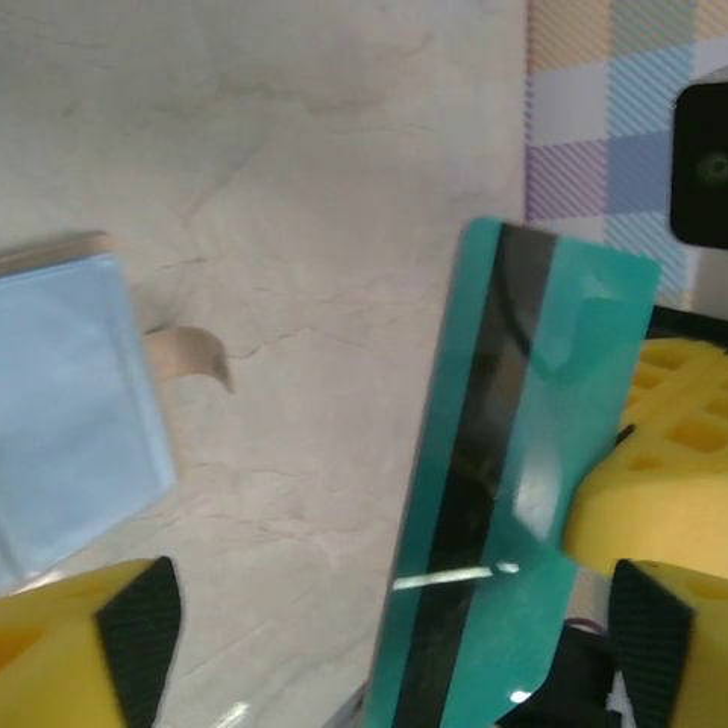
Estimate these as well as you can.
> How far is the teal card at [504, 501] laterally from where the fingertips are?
16 millimetres to the right
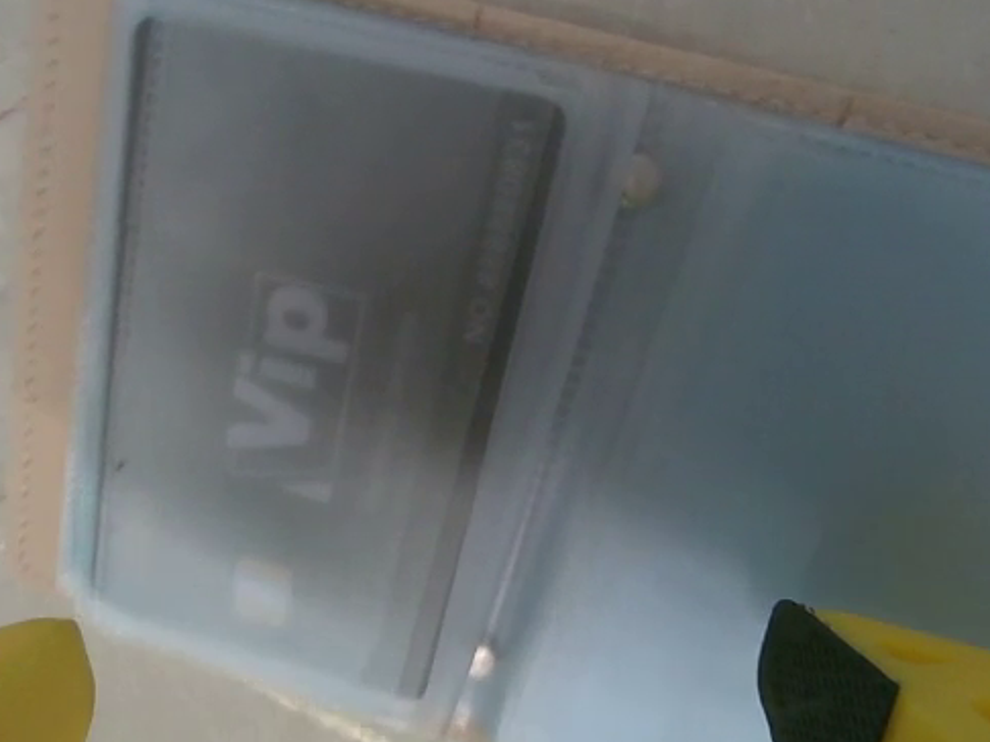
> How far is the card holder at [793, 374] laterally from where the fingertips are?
42 millimetres to the right
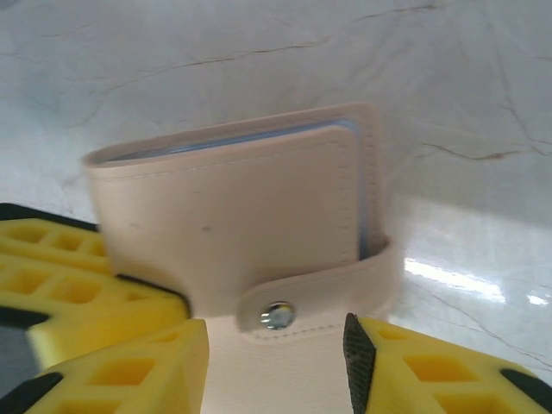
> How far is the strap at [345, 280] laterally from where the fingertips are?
19 millimetres to the right
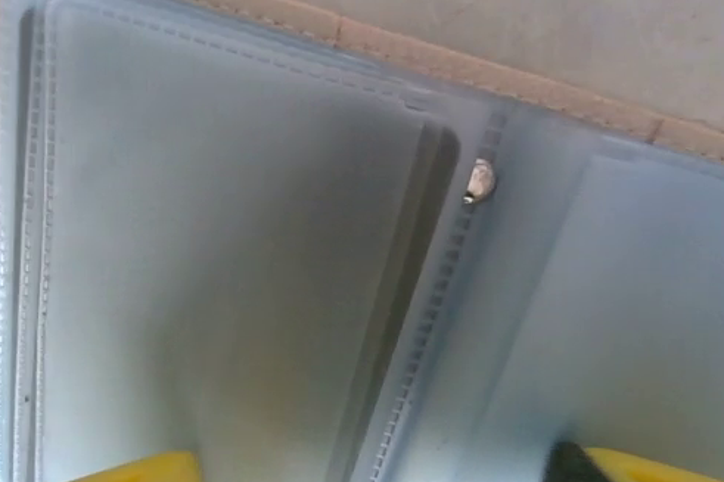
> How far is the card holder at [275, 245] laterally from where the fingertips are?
16 millimetres to the left
